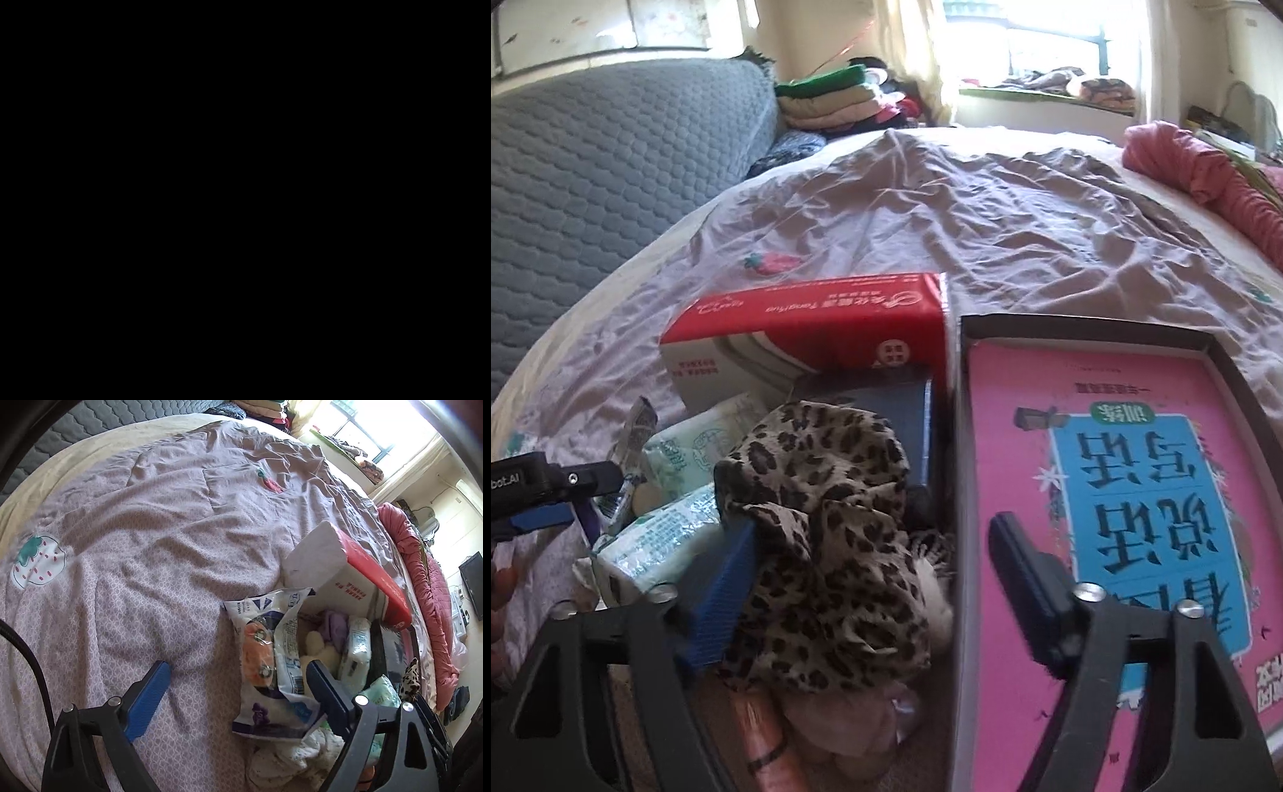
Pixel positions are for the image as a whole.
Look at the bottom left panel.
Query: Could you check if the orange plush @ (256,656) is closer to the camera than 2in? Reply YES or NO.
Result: NO.
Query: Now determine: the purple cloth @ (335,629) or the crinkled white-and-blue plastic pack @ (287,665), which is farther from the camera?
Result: purple cloth
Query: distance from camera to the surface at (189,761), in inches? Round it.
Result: 3
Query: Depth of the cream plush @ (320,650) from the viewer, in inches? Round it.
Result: 6
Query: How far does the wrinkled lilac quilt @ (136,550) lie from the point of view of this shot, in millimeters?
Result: 128
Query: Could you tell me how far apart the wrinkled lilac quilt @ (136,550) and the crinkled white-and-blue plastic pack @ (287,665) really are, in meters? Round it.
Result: 0.14
